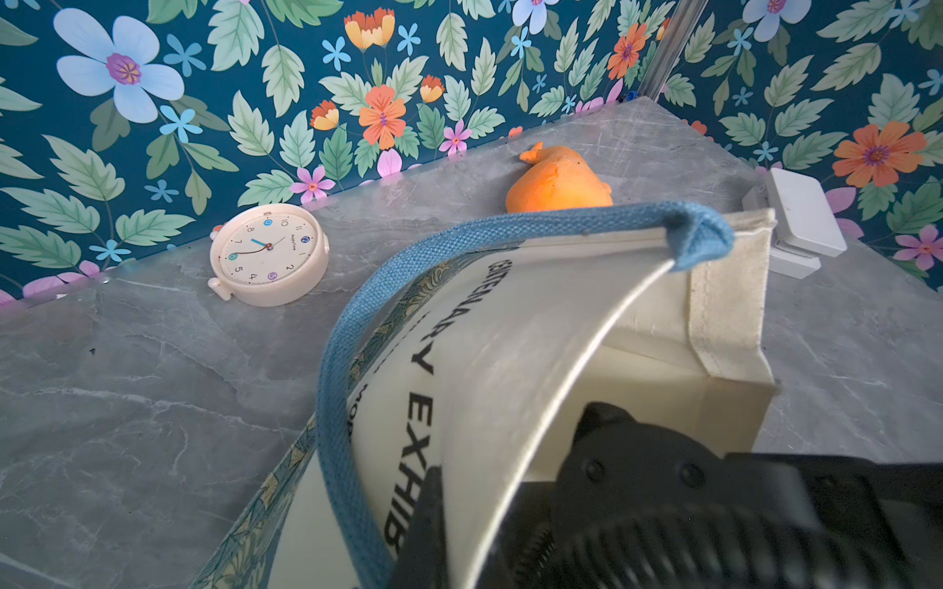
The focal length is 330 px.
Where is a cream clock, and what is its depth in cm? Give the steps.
Position in the image: (267, 252)
Endpoints: (265, 307), (274, 204)
Size in the image = sqrt((274 - 265)**2 + (307 - 204)**2) = 103 px
Actual size ~ 12.7 cm
Depth = focal length * actual size / size in the image = 330 * 12.7 / 103 = 40.7 cm
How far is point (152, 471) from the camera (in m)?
0.297
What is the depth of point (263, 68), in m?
0.366
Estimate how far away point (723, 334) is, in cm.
15.7
